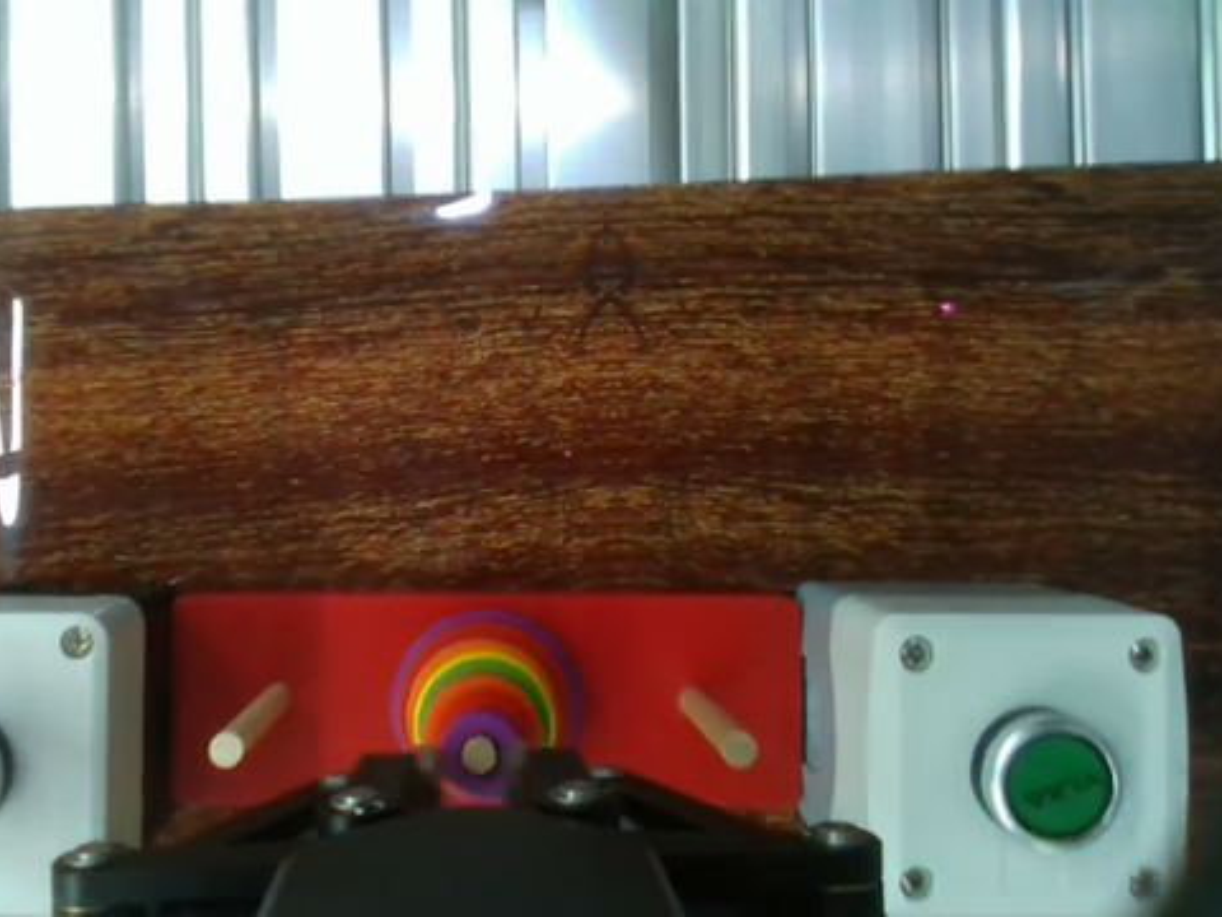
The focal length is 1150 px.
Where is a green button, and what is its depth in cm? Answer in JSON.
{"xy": [1060, 775], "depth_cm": 25.2}
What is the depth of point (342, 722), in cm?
32.8
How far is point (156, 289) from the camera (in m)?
0.340
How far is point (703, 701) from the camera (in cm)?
30.4
